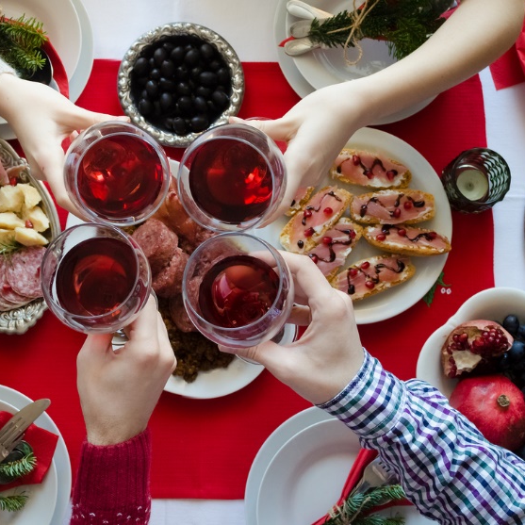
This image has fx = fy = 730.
Edge to edge, the white ceramic plate at x=366, y=250 spans twenty-five centimetres.
In camera coordinates, the white ceramic plate at x=366, y=250 has a depth of one hundred one centimetres.
